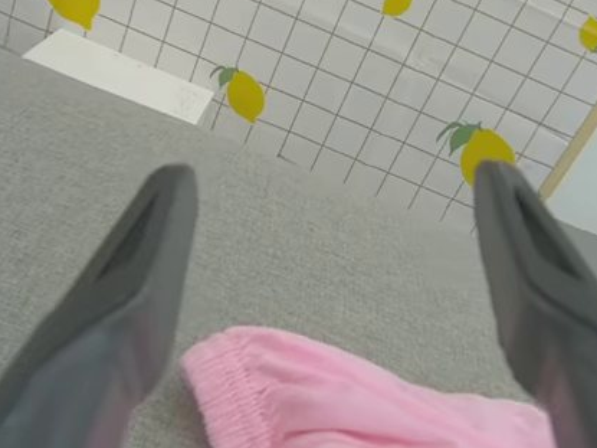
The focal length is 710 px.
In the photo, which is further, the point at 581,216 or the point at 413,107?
the point at 581,216

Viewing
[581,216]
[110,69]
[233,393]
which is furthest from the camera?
[581,216]

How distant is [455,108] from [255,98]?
261 millimetres

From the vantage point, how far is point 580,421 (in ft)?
0.238

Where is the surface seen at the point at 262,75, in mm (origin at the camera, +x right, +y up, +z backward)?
(-46, 195, -890)

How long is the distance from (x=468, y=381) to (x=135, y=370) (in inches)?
10.02

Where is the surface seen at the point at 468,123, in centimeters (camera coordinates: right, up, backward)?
(22.0, 13.3, -89.1)

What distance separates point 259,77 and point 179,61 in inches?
4.23

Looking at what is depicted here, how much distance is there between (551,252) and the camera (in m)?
0.089

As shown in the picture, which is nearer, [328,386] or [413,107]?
[328,386]

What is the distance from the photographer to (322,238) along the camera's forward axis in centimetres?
36.2

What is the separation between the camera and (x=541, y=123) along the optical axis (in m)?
0.879

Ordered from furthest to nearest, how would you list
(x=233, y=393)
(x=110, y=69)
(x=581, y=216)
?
(x=581, y=216)
(x=110, y=69)
(x=233, y=393)

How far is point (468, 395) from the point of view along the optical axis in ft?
0.998

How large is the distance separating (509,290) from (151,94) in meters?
0.807

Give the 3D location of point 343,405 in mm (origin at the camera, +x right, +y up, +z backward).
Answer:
(15, -59, -241)

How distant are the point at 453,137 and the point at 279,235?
1.998 ft

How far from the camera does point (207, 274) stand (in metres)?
0.303

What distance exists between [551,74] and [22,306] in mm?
750

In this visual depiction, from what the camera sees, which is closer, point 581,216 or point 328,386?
point 328,386

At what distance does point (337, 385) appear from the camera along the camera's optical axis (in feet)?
0.810

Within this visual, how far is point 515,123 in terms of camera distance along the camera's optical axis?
0.884 metres

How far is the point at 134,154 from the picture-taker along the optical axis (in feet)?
1.178
